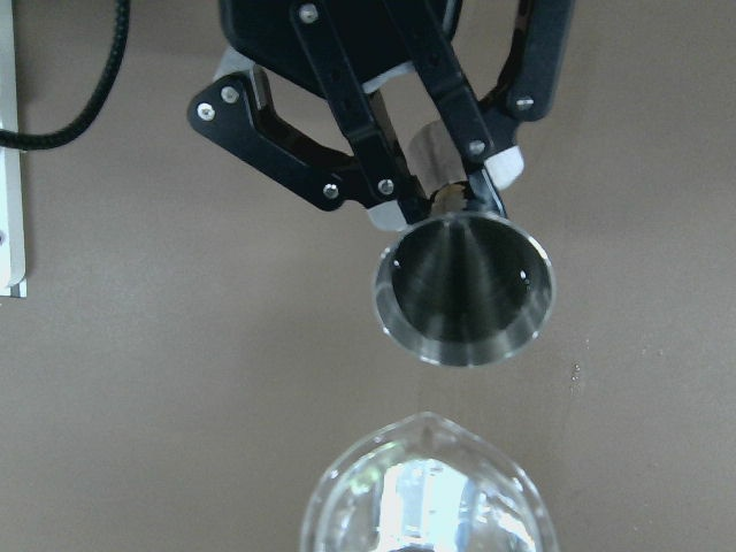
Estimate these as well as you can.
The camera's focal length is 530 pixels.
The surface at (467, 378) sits 374mm from the camera.
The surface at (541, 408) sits 374mm from the camera.
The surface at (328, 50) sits 149mm from the camera.
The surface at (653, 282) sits 349mm from the camera.
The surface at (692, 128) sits 327mm from the camera.
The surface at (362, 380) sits 381mm from the camera.
